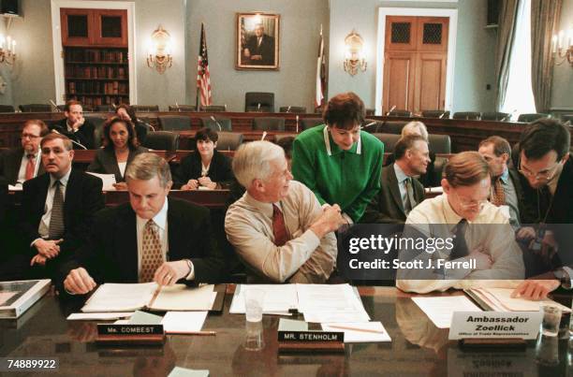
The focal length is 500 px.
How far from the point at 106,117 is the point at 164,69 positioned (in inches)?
126

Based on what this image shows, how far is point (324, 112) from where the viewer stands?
263cm

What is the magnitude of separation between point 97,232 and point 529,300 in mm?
1602

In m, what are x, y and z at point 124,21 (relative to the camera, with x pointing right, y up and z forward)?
(-3.54, 3.68, 11.05)

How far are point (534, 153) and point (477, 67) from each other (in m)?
10.7

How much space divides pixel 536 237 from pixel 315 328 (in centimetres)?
139

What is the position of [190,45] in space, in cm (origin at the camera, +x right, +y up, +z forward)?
(-223, 333, 1171)

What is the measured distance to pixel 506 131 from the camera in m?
6.79

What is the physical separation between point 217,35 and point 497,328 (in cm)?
1122

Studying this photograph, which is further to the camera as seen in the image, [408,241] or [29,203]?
[29,203]

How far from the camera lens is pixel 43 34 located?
1132 cm

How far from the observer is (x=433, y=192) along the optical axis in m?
3.59

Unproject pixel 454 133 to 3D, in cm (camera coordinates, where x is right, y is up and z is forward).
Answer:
(279, 92, 835)

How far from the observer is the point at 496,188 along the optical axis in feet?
9.64

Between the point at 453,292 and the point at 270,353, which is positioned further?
the point at 453,292

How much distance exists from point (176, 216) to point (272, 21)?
408 inches

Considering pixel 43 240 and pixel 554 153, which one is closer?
pixel 554 153

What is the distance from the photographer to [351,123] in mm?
2520

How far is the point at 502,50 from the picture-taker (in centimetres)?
1105

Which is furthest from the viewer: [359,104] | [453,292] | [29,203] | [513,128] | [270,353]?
[513,128]

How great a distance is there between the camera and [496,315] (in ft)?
4.50

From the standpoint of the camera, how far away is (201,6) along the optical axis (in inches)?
456

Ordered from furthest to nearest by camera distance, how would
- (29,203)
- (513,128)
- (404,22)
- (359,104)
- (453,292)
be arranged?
(404,22), (513,128), (29,203), (359,104), (453,292)
